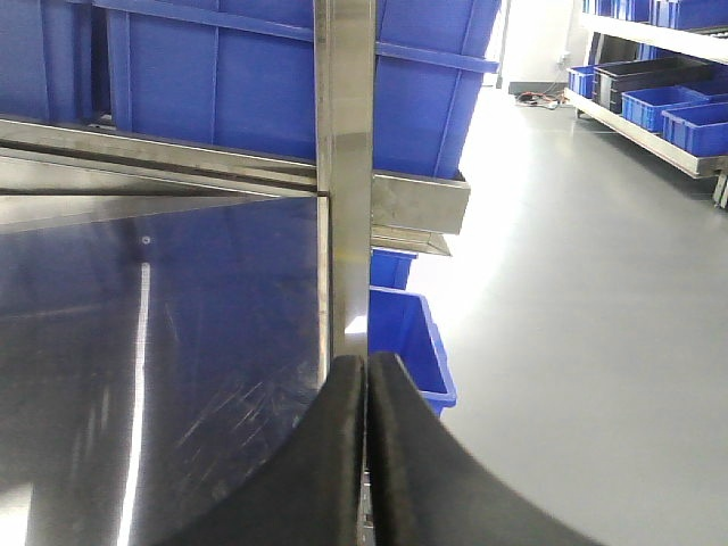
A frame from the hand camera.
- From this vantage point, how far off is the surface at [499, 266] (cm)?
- about 226.7 cm
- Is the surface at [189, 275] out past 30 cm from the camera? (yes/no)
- yes
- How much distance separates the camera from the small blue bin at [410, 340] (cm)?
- about 131.9 cm
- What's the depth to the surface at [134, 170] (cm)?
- about 67.2 cm
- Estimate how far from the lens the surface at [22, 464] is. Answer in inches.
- about 11.4 in
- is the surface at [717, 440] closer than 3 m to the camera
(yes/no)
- yes
